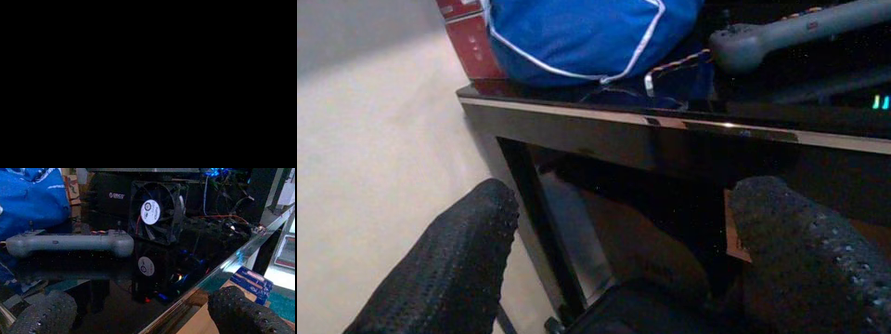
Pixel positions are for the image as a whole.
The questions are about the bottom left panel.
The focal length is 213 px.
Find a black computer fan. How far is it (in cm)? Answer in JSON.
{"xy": [157, 218], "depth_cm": 42.1}
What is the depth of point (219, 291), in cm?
9.9
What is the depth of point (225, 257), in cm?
38.1
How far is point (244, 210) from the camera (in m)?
0.566
